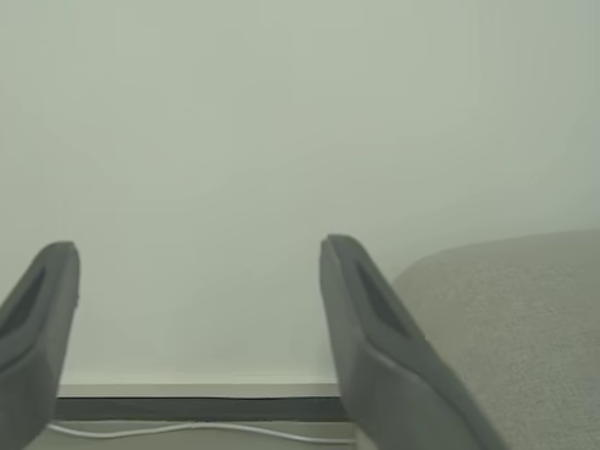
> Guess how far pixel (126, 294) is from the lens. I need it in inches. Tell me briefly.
In this image, the depth of pixel (126, 294) is roughly 29.1 inches.
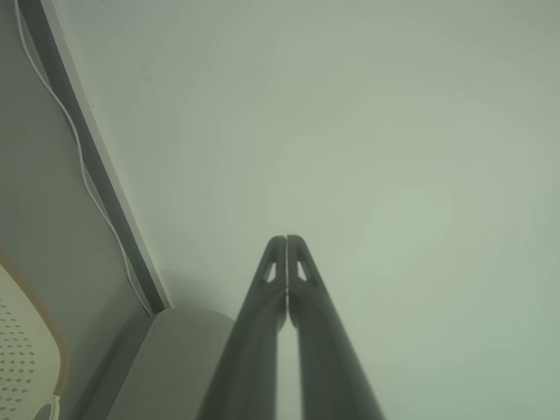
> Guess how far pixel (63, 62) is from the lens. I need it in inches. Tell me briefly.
In this image, the depth of pixel (63, 62) is roughly 23.2 inches.
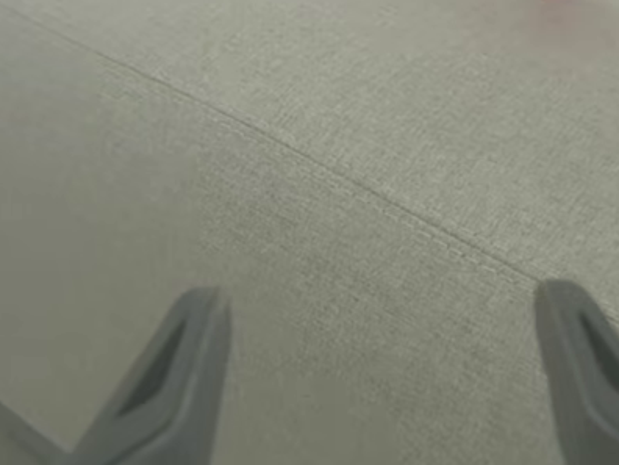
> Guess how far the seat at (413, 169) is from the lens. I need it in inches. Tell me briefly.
In this image, the depth of the seat at (413, 169) is roughly 11.6 inches.
